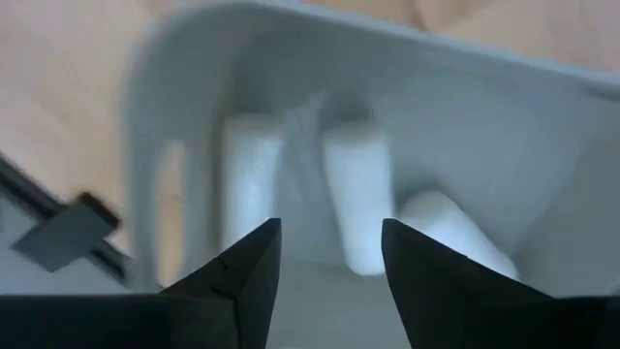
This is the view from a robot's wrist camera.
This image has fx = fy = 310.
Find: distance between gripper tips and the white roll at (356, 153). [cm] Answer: 4.9 centimetres
